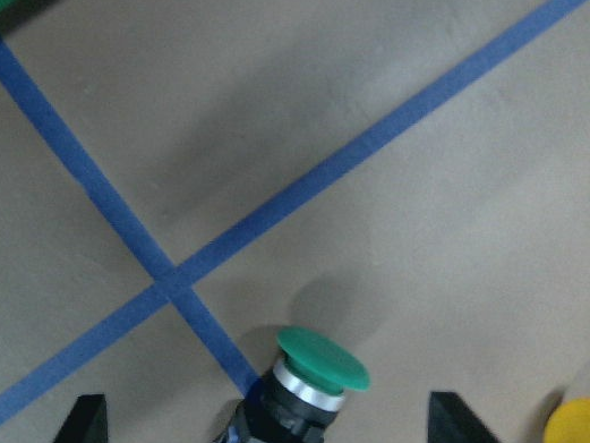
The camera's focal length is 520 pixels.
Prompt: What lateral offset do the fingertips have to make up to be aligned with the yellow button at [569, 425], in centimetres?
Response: Right 13.4 cm

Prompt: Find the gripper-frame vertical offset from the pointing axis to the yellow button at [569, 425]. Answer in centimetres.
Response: Down 4.1 cm

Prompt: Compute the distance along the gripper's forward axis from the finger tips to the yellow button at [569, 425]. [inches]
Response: ~2.4 in

